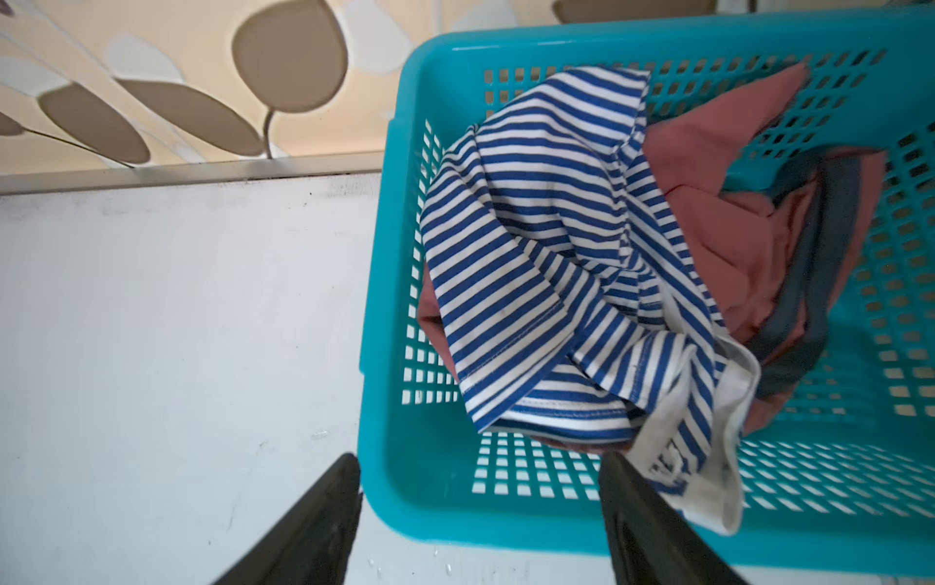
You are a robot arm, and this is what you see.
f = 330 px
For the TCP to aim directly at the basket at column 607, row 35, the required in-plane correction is 8.2 cm to the right and 12.5 cm up.
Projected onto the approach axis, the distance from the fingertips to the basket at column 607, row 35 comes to 18.0 cm.
